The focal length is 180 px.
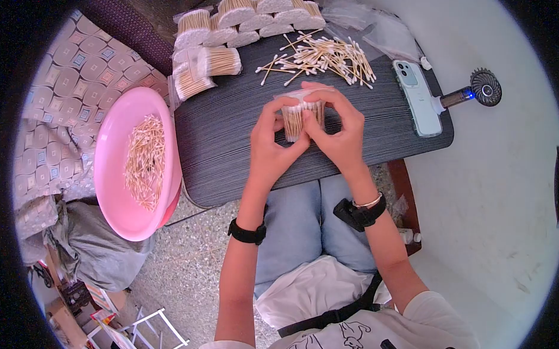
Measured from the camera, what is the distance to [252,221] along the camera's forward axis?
0.269m

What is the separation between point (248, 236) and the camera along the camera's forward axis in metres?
0.271

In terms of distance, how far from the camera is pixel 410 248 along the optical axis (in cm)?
60.7

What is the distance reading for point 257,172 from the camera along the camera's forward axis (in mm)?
253

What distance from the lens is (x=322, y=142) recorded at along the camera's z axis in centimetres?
22.4

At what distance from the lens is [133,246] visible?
65.1 cm

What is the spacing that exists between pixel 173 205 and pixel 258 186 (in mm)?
270

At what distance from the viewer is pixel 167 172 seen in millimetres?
273

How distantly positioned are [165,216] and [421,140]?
0.591 meters

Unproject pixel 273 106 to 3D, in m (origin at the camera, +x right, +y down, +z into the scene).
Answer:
(-0.009, -0.082, 0.211)

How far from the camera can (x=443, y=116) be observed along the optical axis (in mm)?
253

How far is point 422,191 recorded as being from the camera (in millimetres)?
504

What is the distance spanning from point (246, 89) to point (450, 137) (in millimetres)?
437

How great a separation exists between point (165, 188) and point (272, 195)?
20.0 cm

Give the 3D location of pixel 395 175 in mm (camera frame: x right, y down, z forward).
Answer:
(521, -2, 706)

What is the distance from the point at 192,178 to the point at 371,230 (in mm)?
344

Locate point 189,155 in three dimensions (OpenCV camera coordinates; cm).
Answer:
(-17.2, -3.8, 31.8)
